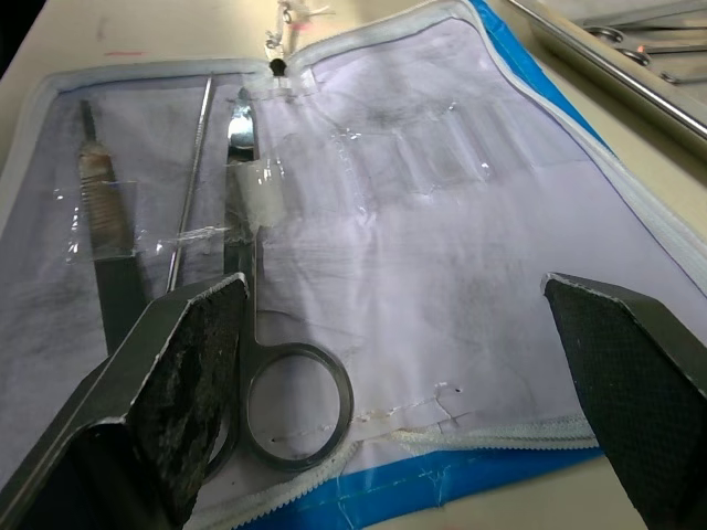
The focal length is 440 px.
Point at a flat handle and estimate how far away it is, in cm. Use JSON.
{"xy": [105, 222], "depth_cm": 11.6}
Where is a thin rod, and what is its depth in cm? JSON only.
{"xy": [190, 188], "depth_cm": 12.4}
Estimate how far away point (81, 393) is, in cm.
5.7
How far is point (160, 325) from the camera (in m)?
0.07
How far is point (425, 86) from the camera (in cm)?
15.5
